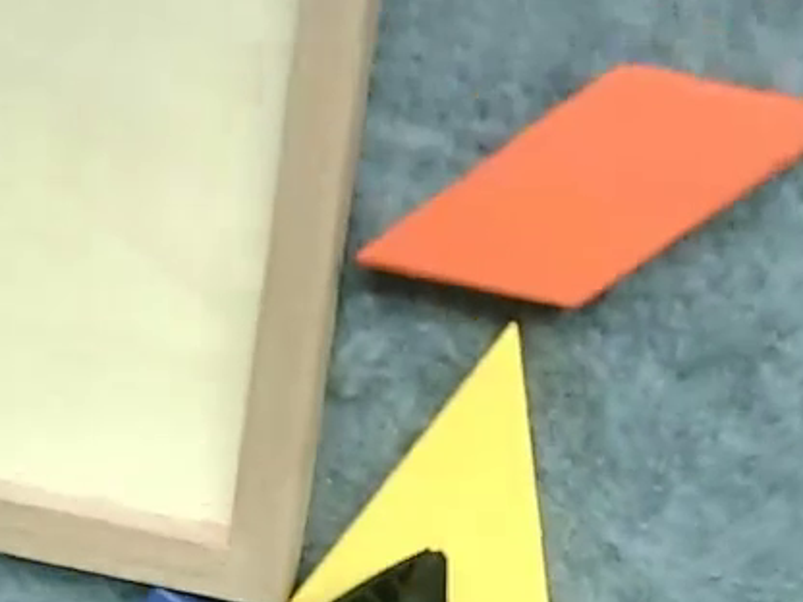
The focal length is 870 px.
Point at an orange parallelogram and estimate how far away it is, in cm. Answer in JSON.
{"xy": [605, 182], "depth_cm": 12.7}
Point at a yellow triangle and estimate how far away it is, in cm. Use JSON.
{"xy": [479, 568], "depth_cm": 14.4}
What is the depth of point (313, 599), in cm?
14.7
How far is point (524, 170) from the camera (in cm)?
12.7
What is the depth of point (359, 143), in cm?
13.3
